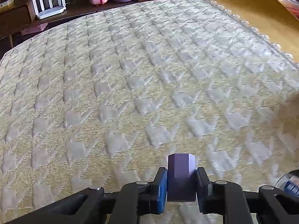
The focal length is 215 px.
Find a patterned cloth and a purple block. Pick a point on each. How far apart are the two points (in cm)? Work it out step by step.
Patterned cloth: pixel (137, 80), depth ≈ 27.0 cm
Purple block: pixel (180, 178), depth ≈ 14.4 cm
Gap in the image plane ≈ 10.8 cm
Depth gap = 27.0 − 14.4 = 12.6 cm
Straight-line distance = √(gap in the image plane² + depth gap²) = √(10.8² + 12.6²) = 16.6 cm
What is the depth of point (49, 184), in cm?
17.0
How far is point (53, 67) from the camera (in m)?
0.287
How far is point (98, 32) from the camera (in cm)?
36.2
